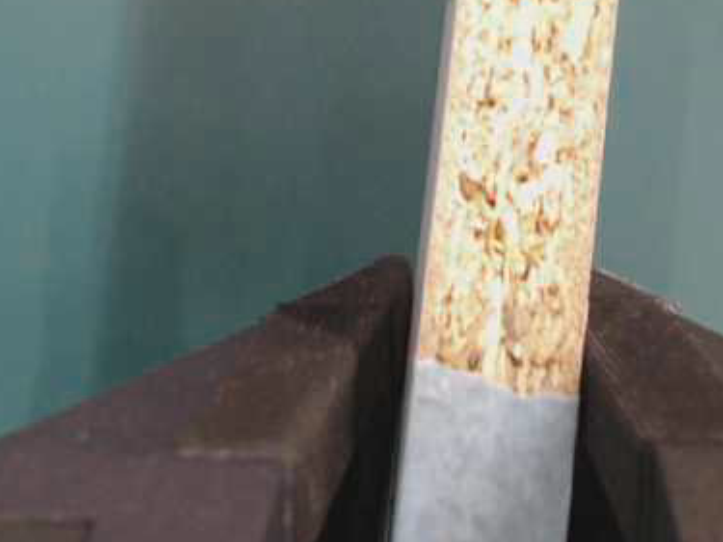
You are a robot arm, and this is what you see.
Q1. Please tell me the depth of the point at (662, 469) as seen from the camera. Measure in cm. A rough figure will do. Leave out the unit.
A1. 8

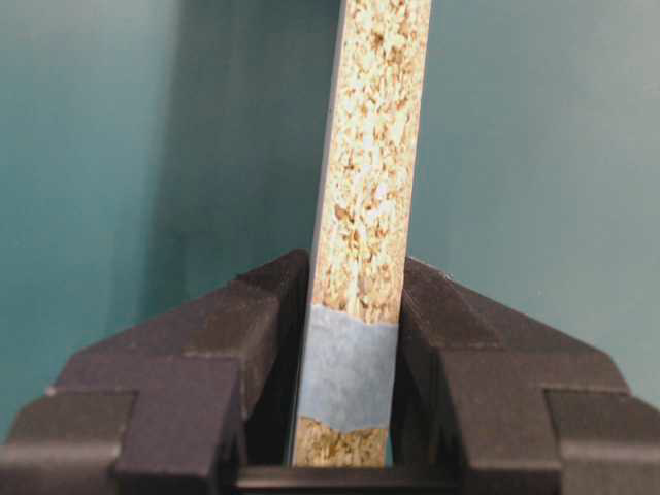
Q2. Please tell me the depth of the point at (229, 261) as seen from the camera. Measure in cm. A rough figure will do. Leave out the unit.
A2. 17

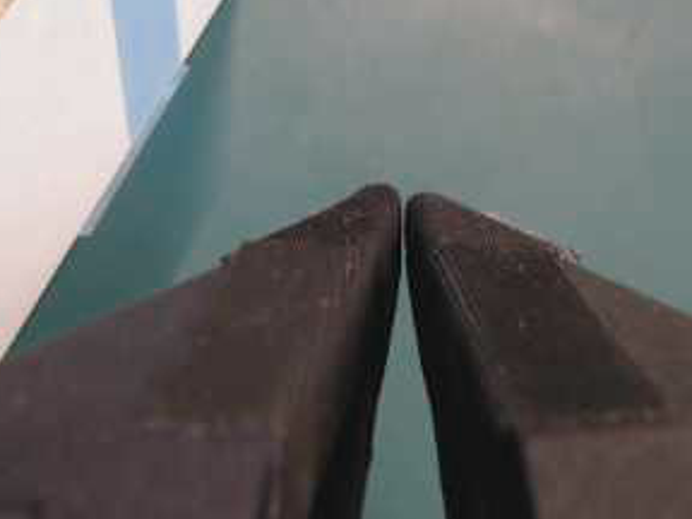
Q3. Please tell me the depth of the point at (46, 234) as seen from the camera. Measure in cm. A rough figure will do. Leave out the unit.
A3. 21

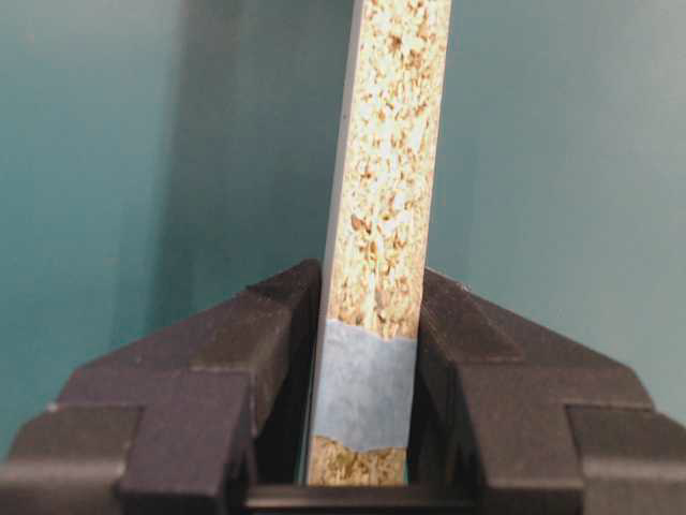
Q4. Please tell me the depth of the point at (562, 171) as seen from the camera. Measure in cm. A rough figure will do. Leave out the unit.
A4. 17

